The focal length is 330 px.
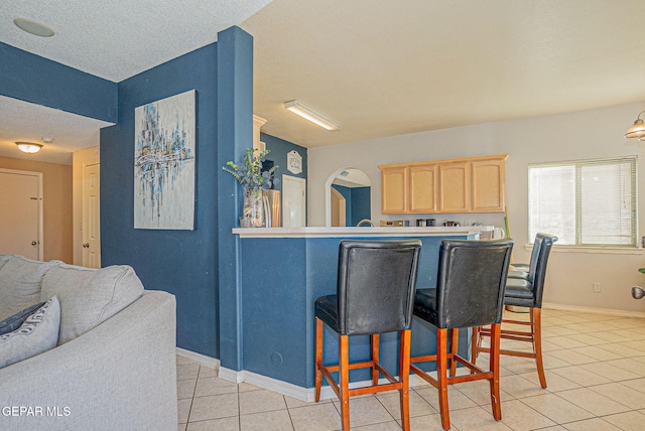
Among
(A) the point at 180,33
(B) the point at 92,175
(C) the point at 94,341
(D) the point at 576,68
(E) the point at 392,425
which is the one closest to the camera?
(C) the point at 94,341

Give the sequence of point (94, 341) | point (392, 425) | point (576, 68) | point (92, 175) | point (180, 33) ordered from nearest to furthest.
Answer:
point (94, 341)
point (392, 425)
point (180, 33)
point (576, 68)
point (92, 175)

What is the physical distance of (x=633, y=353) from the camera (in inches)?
118

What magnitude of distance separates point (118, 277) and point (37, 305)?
1.24 ft

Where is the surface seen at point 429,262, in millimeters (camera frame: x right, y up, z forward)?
(788, -344, 2426)

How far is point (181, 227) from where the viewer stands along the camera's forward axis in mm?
2865

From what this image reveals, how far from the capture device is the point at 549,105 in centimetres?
434

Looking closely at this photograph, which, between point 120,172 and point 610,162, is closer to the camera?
point 120,172

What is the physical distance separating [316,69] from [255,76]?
2.18 feet

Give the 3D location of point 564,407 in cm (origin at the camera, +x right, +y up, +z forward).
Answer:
(155, -122, 211)

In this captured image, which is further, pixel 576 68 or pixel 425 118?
pixel 425 118

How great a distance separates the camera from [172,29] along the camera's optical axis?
254 centimetres

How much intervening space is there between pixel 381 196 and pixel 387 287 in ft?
13.7

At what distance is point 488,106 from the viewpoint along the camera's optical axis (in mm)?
4395

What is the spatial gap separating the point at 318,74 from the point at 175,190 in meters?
1.85

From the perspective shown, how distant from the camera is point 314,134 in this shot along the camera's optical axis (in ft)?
18.9

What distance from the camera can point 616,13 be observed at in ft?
7.99

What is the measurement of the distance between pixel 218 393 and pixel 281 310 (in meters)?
0.74

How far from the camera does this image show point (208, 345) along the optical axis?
109 inches

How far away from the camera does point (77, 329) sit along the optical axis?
1340 mm

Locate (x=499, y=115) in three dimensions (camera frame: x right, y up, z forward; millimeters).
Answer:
(2556, 1449, 4777)

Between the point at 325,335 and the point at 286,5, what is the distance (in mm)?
2333
